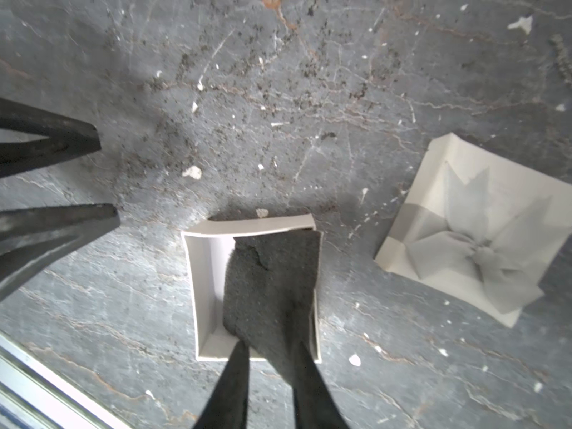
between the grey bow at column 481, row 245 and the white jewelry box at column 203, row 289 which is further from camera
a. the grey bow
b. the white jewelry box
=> b
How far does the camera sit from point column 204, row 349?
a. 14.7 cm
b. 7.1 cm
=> a
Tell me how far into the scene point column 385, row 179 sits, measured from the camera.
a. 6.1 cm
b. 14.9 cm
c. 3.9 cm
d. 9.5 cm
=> b
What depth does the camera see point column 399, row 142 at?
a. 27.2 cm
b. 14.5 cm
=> b
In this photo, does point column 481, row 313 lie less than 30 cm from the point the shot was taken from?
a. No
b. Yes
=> b
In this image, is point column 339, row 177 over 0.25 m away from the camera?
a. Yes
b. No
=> b
